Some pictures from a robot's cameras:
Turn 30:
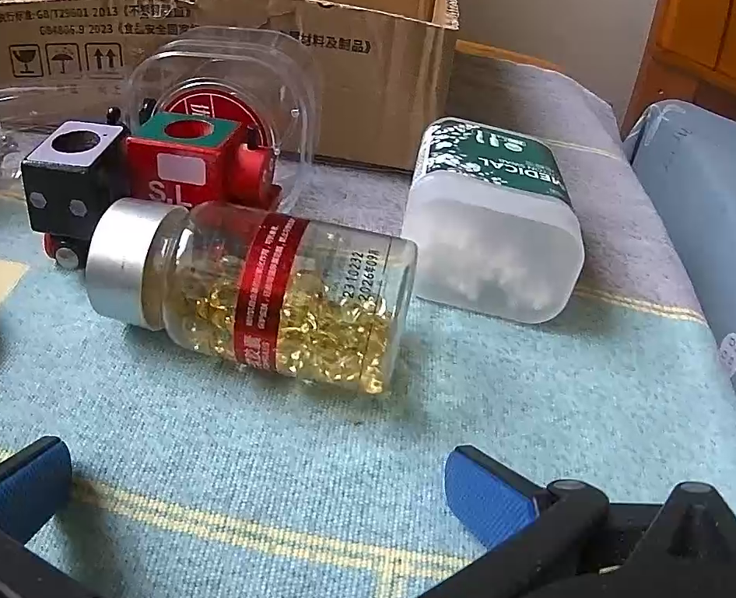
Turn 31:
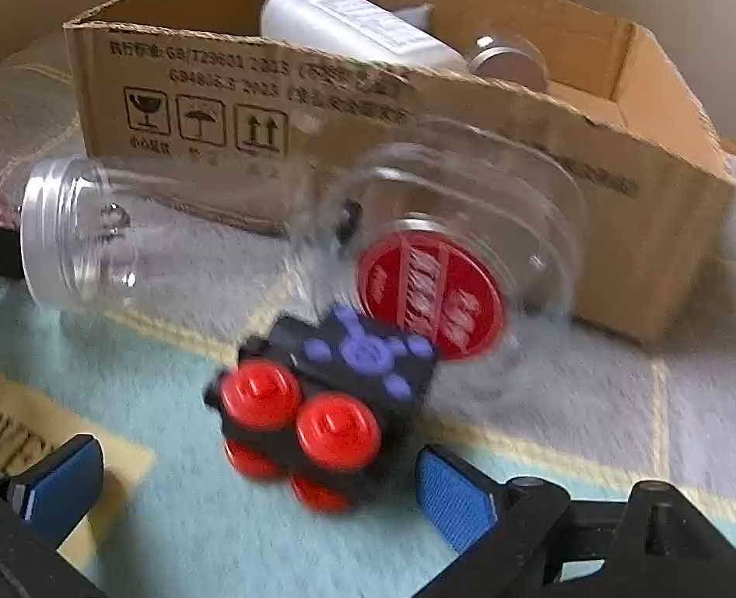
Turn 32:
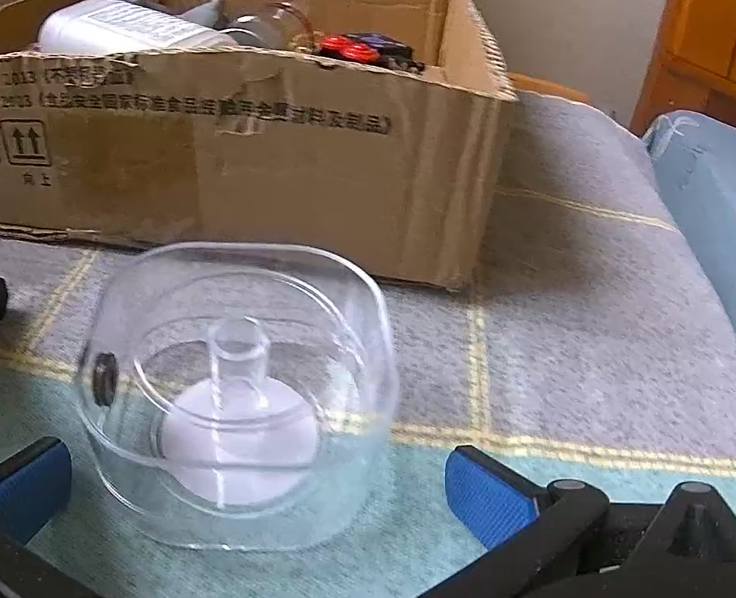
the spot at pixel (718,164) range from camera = 67.5 centimeters.
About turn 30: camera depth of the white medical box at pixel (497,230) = 18.8 centimeters.
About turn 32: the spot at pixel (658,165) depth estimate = 82.1 centimeters.
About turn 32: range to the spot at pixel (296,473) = 14.6 centimeters.
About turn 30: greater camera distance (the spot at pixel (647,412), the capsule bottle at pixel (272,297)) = The spot at pixel (647,412).
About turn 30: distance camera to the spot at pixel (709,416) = 18.8 centimeters.
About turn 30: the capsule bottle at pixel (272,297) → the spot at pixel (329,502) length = 5.5 centimeters.
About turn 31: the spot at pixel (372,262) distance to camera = 15.6 centimeters.
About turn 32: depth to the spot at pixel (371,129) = 16.6 centimeters.
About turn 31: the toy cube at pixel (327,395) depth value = 14.0 centimeters.
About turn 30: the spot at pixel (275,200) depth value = 20.3 centimeters.
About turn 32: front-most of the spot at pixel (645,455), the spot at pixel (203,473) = The spot at pixel (203,473).
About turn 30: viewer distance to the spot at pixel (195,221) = 15.6 centimeters.
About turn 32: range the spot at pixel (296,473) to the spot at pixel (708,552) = 10.3 centimeters.
